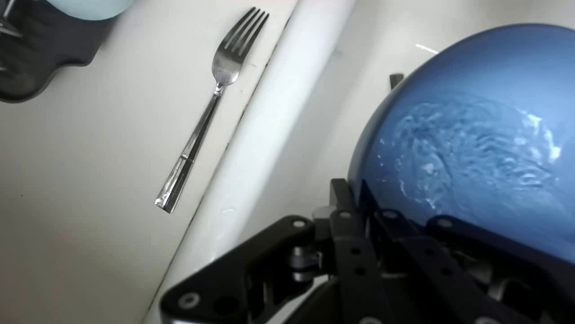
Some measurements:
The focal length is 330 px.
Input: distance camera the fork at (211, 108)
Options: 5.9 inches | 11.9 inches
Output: 11.9 inches
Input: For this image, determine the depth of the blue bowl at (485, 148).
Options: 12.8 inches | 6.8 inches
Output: 6.8 inches
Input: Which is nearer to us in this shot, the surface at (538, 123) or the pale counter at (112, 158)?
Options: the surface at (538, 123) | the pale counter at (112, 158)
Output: the surface at (538, 123)
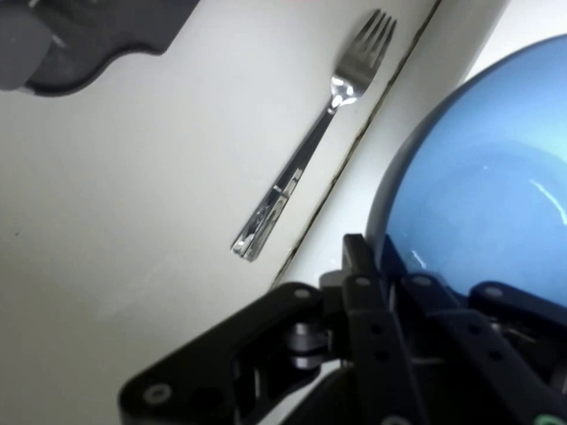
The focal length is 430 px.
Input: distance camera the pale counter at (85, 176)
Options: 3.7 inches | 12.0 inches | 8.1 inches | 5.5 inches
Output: 12.0 inches
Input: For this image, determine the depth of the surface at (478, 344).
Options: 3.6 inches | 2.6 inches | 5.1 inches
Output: 3.6 inches
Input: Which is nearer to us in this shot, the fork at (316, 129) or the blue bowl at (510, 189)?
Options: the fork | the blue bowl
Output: the blue bowl
